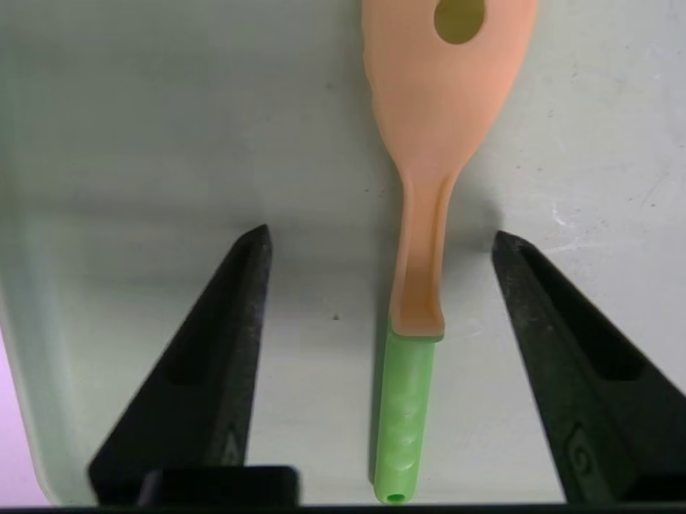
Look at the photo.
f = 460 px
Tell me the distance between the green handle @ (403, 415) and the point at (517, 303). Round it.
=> 5 centimetres
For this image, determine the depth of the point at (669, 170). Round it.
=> 12 centimetres
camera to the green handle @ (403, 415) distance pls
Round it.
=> 14 centimetres
